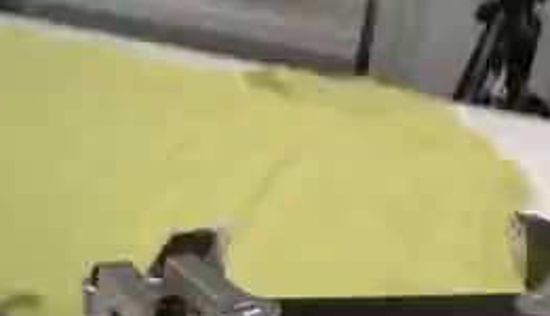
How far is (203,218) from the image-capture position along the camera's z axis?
14.21 inches

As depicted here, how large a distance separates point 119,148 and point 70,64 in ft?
0.462

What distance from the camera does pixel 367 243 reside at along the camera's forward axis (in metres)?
0.354

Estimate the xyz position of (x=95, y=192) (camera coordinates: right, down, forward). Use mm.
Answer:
(-90, 17, 373)

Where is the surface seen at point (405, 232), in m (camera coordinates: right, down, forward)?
(0.069, 0.039, 0.364)

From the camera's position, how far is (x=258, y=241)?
349 mm

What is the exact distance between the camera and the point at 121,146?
420mm

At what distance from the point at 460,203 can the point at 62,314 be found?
216 mm

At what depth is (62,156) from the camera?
1.325ft

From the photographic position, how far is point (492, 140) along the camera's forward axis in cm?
47.5

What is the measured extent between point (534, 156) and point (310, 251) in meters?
0.199

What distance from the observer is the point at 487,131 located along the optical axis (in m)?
0.485

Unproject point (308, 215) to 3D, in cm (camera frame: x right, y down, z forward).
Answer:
(1.9, 3.0, 37.1)

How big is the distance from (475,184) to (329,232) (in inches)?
4.25

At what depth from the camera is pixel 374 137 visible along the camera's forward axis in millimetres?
457

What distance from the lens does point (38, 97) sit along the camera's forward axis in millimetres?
471
